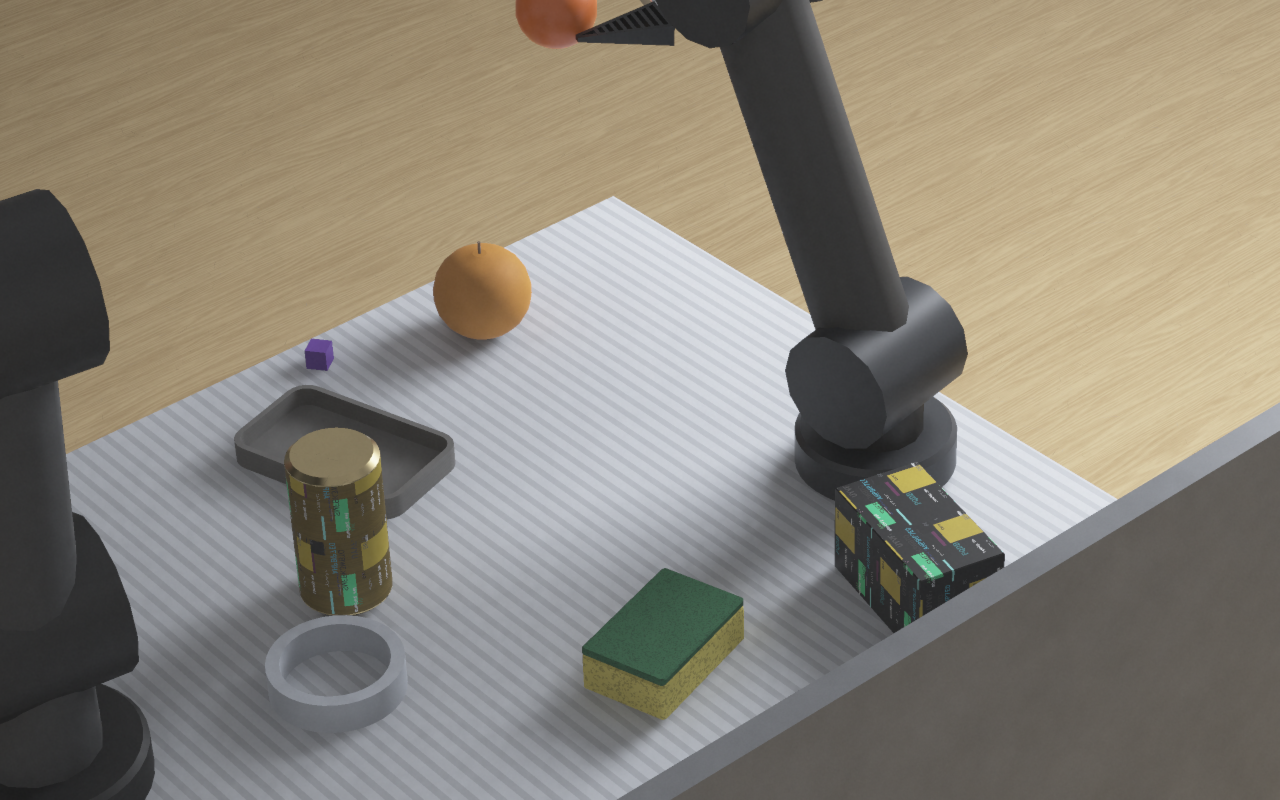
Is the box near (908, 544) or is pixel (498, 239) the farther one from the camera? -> Pixel (498, 239) is farther.
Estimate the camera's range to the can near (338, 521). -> About 2.2 meters from the camera.
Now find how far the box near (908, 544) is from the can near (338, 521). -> Looks like 0.4 meters.
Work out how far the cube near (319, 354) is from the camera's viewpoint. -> It's 2.5 meters away.
